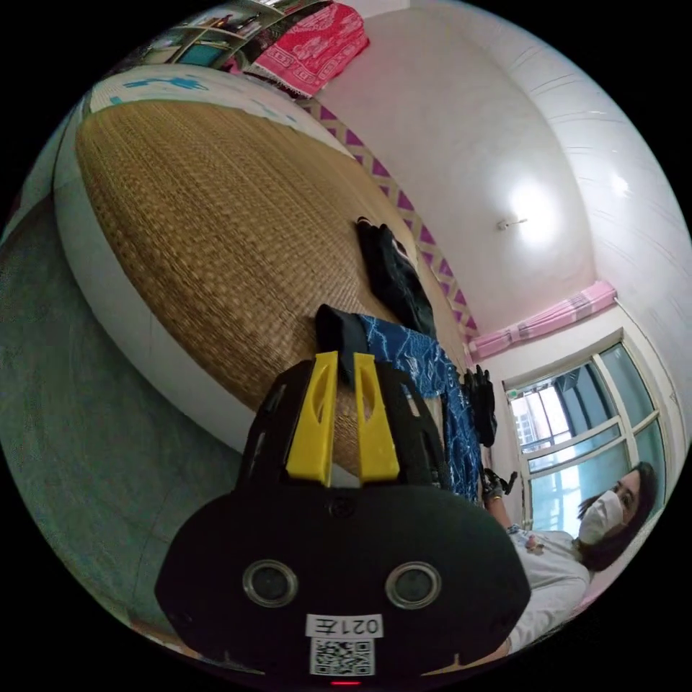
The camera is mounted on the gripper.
pixel (279, 513)–pixel (407, 465) distance (centimeters)	4.4
camera range to pixel (279, 513) (centimeters)	4.3
pixel (507, 460) distance to camera (centimeters)	117.1
